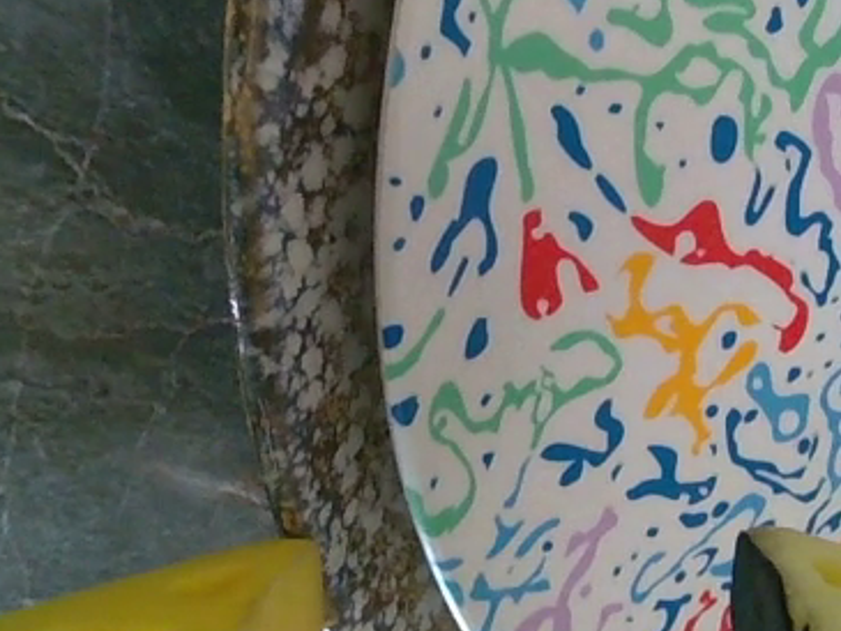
Query: vertical distance from gripper axis to the plate near [814, 189] (tool frame)?
Result: up by 2.4cm
Query: Where's the plate near [814, 189] relative to the claw, left or right?
Result: right
Query: How far does the hand need to go straight ahead to be even with the plate near [814, 189]?
Result: 4.8cm
